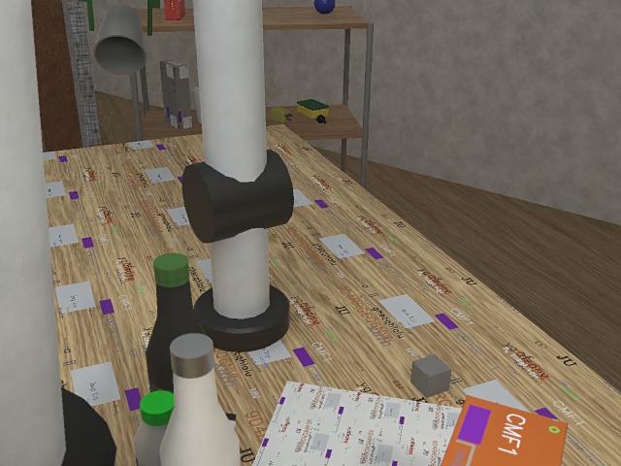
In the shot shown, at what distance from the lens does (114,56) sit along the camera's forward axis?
3.609 feet

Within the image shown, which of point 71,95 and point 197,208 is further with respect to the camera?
point 71,95

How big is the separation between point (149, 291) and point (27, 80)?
2.255 feet

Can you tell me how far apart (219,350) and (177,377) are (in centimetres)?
38.3

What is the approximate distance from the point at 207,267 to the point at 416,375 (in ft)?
1.301

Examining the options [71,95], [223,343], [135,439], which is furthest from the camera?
[71,95]

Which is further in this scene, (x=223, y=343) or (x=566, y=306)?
(x=566, y=306)

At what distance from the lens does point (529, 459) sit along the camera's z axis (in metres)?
0.420

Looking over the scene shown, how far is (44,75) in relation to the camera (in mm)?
2852

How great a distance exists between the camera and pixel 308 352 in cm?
86.1

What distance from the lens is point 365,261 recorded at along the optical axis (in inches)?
42.27

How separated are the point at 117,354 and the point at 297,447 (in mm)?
273

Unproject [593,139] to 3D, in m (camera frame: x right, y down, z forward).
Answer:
(1.087, -0.360, 2.650)

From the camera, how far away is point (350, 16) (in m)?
1.798

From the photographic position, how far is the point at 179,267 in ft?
1.913

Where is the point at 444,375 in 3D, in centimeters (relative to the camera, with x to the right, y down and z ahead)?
(15.3, 16.2, 78.4)

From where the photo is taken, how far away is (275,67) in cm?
346.0
